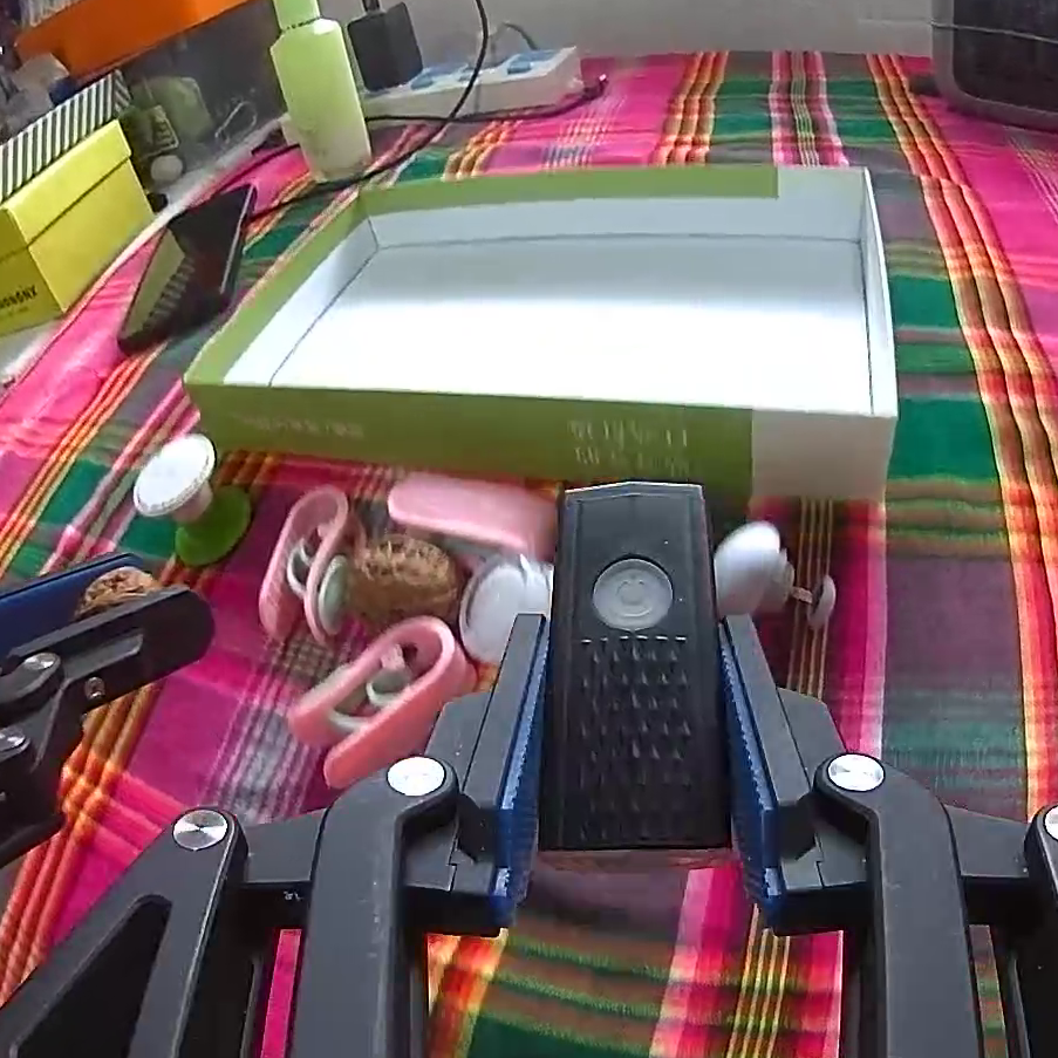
If a sonar at the camera pinged, whose echo would come back last, the remote or the clips? Return JSON. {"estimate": "the clips"}
Reading the scene left to right like a line of text, which comes first, the remote or the clips? Return JSON. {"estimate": "the clips"}
Hauling the remote over to the clips, which side of the remote is the leading side, left or right? Return JSON. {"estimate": "left"}
